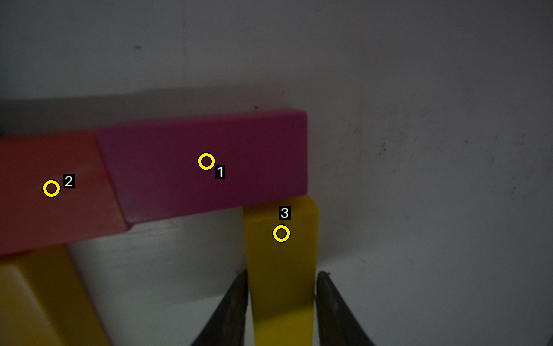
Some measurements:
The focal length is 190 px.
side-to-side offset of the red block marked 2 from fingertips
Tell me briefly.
Close to 5.1 cm to the left.
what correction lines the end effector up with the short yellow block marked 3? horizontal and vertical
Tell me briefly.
0.2 cm to the right and 4.1 cm up, roughly.
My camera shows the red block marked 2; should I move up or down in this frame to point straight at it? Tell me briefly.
Looks like up.
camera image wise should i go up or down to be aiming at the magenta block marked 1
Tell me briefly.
Up in the wrist-cam view.
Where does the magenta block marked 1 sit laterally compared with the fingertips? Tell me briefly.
Close to 1.8 cm to the left.
